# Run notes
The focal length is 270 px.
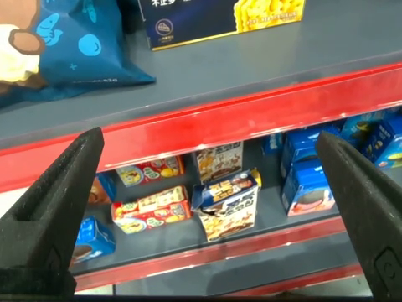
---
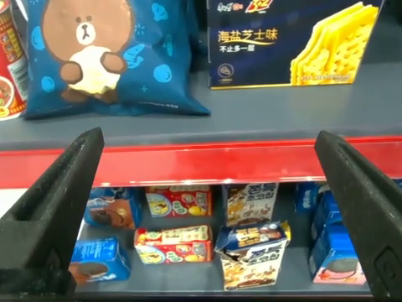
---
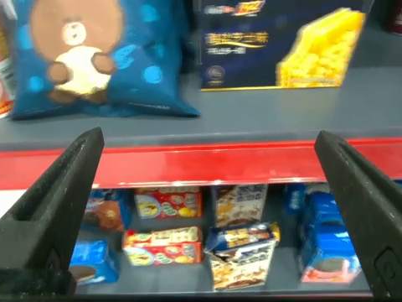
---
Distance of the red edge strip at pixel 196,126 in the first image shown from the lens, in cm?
22.6 centimetres
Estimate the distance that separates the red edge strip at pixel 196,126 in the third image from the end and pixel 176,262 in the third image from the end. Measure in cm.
36.3 centimetres
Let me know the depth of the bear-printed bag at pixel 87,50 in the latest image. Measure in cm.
21.5 centimetres
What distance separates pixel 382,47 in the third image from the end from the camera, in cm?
24.7 centimetres
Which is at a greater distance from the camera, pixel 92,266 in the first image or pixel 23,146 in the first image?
pixel 92,266 in the first image
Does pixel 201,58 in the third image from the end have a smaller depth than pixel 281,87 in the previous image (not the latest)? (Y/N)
Y
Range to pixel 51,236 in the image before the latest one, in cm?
7.4 centimetres
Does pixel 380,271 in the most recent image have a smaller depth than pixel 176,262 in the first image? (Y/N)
Y
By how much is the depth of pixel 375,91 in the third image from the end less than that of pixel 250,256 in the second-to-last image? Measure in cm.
18.0 centimetres
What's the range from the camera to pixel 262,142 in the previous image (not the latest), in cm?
24.1 centimetres
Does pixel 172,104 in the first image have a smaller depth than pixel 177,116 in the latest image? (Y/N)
Y
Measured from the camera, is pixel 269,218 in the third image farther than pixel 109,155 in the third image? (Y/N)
Y
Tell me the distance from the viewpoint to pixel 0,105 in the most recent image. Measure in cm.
25.8 centimetres
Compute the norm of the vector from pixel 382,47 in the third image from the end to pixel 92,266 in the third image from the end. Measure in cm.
53.4 centimetres
